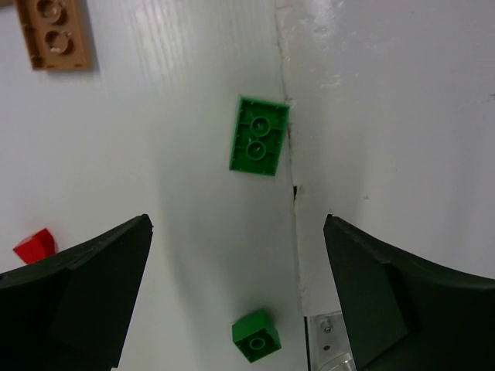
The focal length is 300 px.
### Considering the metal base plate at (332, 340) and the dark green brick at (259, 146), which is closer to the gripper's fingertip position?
The dark green brick.

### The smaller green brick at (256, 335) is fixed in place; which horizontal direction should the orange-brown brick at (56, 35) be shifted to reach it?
Right.

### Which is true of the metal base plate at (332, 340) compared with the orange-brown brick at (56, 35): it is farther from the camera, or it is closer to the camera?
Farther.

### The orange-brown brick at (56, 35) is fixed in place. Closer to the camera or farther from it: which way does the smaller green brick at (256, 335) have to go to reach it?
Closer.

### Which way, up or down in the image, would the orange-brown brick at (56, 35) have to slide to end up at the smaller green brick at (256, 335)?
Down.

